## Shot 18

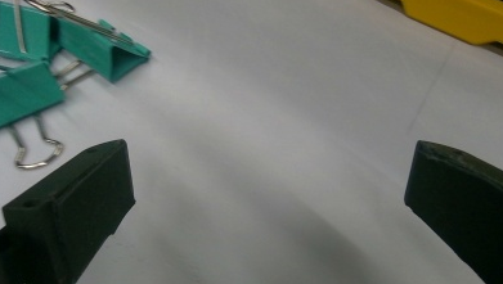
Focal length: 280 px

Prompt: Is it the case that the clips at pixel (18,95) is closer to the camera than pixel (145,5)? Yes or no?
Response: Yes

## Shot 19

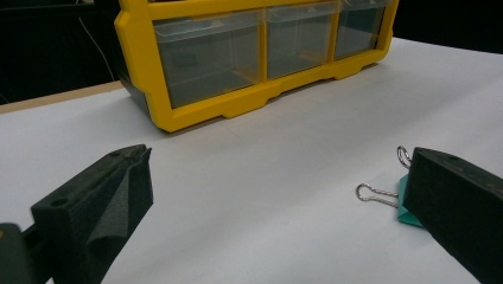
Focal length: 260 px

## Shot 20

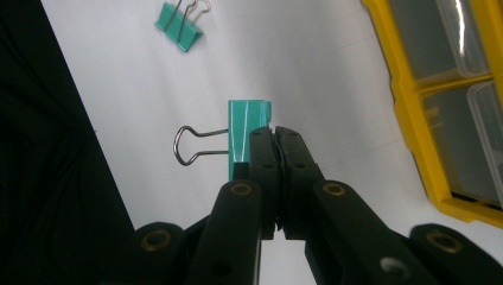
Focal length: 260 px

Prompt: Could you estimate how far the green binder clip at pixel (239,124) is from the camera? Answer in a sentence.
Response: By my estimate, the green binder clip at pixel (239,124) is 12.3 centimeters from the camera.

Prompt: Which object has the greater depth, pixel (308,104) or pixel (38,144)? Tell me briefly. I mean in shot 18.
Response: For pixel (308,104) versus pixel (38,144), the deeper object is pixel (308,104).

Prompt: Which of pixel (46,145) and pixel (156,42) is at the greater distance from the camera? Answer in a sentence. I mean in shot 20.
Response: Measured from the camera, the farther of pixel (46,145) and pixel (156,42) is pixel (46,145).

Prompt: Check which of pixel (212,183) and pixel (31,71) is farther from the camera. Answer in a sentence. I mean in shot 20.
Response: Of the pair pixel (212,183) and pixel (31,71), the one farther out is pixel (31,71).

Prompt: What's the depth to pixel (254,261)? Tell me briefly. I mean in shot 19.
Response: The camera's distance to pixel (254,261) comes out to 14.8 centimeters.

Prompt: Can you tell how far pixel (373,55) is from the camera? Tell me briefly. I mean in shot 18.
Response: Pixel (373,55) has a depth from the camera of 17.9 centimeters.

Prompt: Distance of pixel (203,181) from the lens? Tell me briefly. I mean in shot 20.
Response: The camera sees pixel (203,181) at a depth of 28.1 centimeters.

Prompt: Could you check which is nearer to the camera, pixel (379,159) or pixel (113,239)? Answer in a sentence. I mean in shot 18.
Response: Between pixel (379,159) and pixel (113,239), the one closer to the camera is pixel (113,239).

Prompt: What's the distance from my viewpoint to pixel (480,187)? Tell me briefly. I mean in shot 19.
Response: The distance from the camera to pixel (480,187) is 6.2 centimeters.

